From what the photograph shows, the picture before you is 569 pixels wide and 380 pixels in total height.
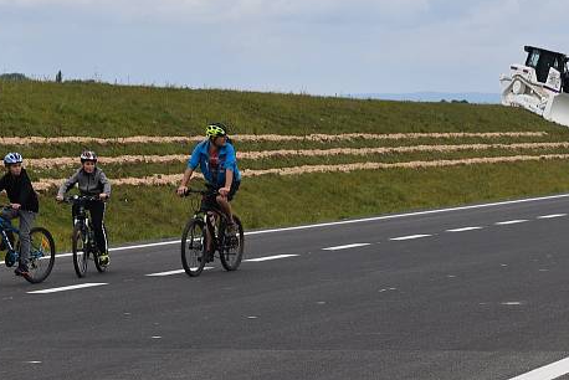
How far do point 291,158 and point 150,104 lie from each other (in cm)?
596

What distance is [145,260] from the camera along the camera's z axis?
2065 cm

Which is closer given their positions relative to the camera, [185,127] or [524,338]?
[524,338]

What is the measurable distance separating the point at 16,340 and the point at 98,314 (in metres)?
1.88

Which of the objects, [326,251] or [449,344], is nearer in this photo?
[449,344]

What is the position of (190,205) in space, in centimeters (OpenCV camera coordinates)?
(-205, 34, 3252)

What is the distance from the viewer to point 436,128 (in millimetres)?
58233

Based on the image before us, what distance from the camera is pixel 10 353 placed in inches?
450

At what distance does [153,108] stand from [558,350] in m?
34.9

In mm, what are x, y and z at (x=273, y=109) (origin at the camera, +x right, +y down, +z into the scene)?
(-372, -2821, 52308)

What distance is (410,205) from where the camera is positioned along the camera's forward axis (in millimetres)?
39647

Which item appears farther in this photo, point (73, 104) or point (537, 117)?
point (537, 117)

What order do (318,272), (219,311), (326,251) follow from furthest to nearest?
(326,251), (318,272), (219,311)

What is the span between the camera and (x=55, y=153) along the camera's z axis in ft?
114

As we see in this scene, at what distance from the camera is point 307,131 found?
4924cm

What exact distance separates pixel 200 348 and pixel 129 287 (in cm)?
515

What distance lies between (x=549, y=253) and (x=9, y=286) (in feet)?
25.5

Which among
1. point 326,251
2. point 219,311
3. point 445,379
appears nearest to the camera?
point 445,379

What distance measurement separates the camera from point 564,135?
2517 inches

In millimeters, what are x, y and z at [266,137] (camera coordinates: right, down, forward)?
(-551, -1615, 45468)

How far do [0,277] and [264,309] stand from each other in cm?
526

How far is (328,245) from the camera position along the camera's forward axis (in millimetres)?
23056

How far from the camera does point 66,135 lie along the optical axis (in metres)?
37.6
